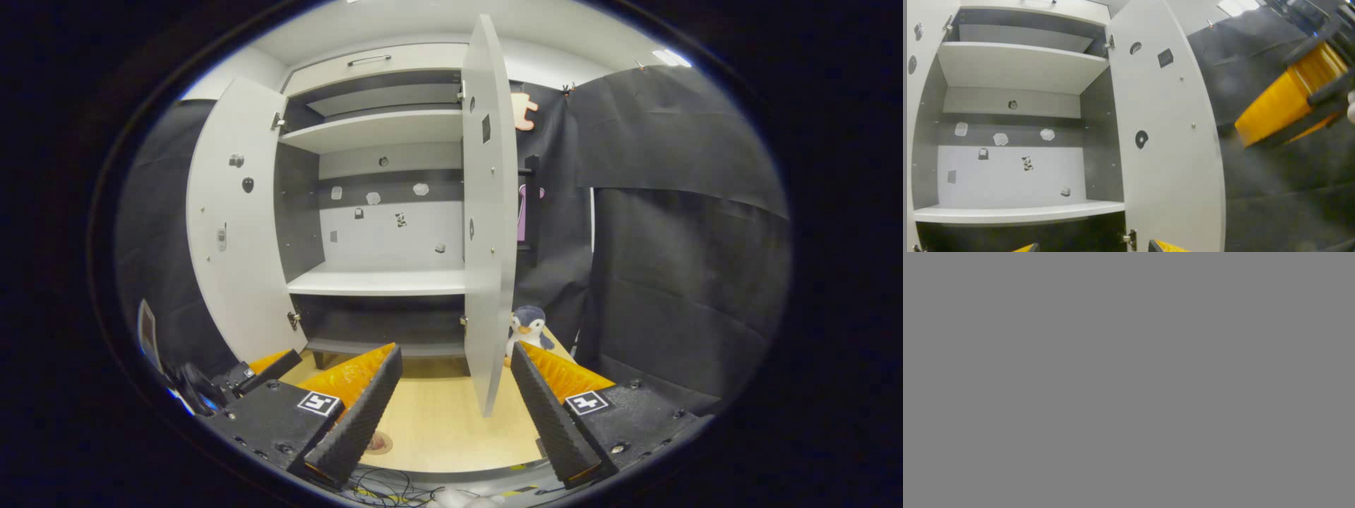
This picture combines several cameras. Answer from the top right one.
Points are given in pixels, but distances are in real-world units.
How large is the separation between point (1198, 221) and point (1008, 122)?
2.015ft

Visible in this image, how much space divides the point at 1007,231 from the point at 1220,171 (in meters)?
0.572

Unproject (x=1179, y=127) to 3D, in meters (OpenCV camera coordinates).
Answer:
(0.080, 0.001, 0.347)

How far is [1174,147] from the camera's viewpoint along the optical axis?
1.148ft

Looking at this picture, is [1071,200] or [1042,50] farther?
[1071,200]

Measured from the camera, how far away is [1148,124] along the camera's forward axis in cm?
41.3

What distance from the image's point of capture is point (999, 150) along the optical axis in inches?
21.67

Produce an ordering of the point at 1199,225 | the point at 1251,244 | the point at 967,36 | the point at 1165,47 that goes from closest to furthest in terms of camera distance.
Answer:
1. the point at 1199,225
2. the point at 1165,47
3. the point at 967,36
4. the point at 1251,244

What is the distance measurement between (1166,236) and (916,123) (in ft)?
1.823

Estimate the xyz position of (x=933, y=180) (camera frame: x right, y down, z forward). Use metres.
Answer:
(-0.517, 0.148, 0.362)

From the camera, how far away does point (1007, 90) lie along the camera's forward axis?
2.069 ft

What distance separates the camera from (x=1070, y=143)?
0.703 metres

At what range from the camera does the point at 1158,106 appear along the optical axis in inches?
15.47

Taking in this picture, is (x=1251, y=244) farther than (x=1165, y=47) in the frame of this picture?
Yes

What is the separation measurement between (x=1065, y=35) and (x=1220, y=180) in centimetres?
65.3

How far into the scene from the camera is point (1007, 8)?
1.433 feet

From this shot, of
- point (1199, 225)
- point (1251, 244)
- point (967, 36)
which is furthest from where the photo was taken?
point (1251, 244)

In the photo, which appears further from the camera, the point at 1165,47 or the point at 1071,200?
the point at 1071,200

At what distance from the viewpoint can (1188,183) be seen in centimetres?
31.4

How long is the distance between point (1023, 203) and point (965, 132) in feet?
1.027

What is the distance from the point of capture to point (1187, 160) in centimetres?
32.3

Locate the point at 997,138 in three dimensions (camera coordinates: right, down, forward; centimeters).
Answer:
(-40.7, 3.5, 55.8)

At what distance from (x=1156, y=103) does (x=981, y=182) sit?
0.535m
